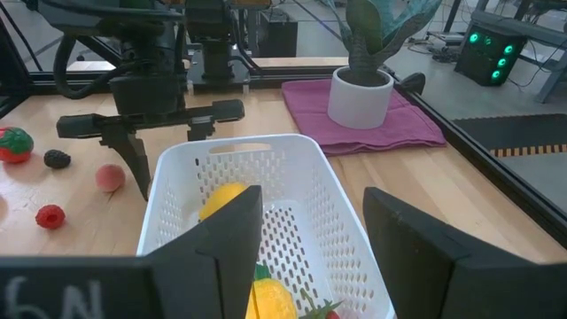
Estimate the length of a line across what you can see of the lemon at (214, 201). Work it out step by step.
Actual size ≈ 5.2 cm
Opposite edges: (199, 213), (239, 183)
Size in pixels = √((239 - 199)² + (213 - 183)²) = 50 px
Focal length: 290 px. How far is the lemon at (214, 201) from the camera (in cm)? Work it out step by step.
Depth = focal length · actual size / size in pixels = 290 · 5.2 / 50 = 30.2 cm
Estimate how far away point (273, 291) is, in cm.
20.7
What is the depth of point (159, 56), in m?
0.272
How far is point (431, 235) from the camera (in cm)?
6.7
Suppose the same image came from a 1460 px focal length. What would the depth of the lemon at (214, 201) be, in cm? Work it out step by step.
Depth = focal length · actual size / size in pixels = 1460 · 5.2 / 50 = 151.8 cm
